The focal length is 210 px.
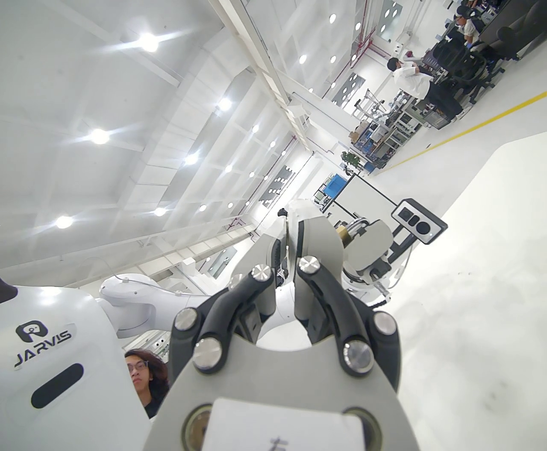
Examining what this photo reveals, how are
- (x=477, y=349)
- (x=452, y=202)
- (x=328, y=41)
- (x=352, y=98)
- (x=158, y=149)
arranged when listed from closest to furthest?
(x=477, y=349)
(x=452, y=202)
(x=158, y=149)
(x=328, y=41)
(x=352, y=98)

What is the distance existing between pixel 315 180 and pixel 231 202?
2490 millimetres

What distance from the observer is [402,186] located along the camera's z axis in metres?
3.515

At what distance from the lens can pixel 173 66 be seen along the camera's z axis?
101.30 inches

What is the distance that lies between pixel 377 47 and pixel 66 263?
27.510ft

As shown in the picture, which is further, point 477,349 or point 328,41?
point 328,41

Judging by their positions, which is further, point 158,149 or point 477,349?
point 158,149

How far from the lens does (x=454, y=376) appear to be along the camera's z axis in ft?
0.863

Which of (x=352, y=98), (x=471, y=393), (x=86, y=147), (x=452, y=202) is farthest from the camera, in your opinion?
(x=352, y=98)

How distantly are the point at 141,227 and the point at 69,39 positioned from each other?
3.113 m

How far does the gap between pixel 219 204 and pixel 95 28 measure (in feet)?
13.708

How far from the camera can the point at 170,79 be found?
2.640 metres

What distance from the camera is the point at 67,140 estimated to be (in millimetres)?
2183

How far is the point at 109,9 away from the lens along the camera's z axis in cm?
167.1

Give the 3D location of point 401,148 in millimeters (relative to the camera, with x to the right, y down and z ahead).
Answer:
(3471, -1854, 5518)

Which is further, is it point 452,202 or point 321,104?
point 321,104

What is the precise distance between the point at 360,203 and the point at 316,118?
3353mm

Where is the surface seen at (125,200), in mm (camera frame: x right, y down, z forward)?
(-2475, -263, 3268)

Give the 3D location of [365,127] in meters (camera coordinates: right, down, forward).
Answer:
(2.338, -2.302, 5.259)

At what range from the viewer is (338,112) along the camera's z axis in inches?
180.42

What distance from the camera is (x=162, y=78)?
2.560 metres

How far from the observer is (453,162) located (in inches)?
92.73

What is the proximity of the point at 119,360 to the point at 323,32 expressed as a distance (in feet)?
18.967
